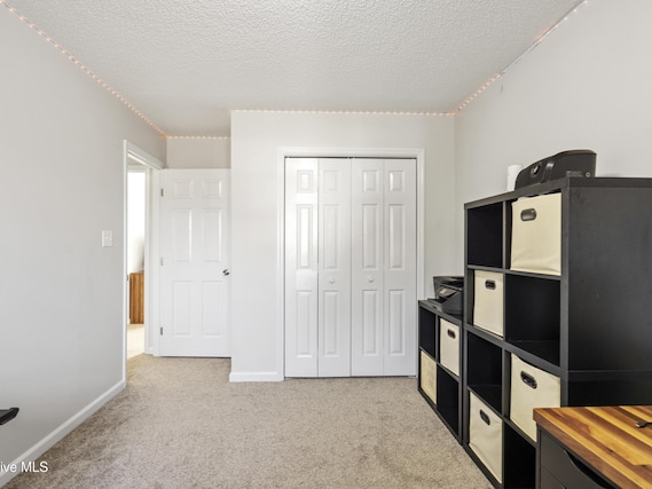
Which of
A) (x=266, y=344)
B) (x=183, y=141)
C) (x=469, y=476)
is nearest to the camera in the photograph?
(x=469, y=476)

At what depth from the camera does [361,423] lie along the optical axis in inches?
91.4

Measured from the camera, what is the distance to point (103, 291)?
8.26ft

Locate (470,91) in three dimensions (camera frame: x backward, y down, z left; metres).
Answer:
(-2.71, -1.22, -1.14)

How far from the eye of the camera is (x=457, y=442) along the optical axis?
6.89ft

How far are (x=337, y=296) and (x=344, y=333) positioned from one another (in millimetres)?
356

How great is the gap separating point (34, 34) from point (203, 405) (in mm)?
2632

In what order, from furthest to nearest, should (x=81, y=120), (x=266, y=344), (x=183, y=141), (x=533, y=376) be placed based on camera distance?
(x=183, y=141)
(x=266, y=344)
(x=81, y=120)
(x=533, y=376)

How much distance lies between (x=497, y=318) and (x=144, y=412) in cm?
245

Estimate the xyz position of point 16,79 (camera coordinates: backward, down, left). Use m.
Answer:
(-1.72, -0.88, 1.66)

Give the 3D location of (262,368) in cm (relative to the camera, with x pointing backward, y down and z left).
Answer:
(-301, 112, 58)

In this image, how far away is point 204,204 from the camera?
11.9ft

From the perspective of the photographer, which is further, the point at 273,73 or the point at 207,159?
the point at 207,159

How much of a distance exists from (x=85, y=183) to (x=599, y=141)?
3066mm

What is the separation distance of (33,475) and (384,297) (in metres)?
2.64

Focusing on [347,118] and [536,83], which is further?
[347,118]

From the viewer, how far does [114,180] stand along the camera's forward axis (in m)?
2.66

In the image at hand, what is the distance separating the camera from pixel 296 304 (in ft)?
10.1

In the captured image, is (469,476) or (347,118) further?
(347,118)

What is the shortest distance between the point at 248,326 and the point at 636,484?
265 centimetres

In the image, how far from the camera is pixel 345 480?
5.75ft

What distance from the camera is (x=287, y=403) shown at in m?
2.59

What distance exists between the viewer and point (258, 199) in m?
3.00
